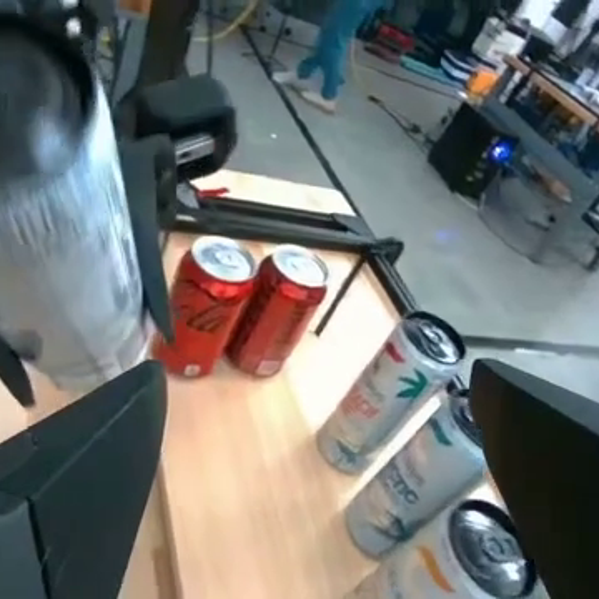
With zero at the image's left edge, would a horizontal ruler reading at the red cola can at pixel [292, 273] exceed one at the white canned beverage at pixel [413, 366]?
No.

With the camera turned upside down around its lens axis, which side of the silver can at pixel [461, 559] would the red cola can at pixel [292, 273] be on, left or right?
Right.

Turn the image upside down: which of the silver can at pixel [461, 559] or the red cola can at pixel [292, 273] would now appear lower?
The red cola can.

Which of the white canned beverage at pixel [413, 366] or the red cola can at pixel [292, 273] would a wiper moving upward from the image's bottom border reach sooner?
The white canned beverage.

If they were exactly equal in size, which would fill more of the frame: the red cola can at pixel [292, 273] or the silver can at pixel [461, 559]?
The silver can.

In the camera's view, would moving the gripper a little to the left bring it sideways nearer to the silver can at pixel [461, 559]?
No.

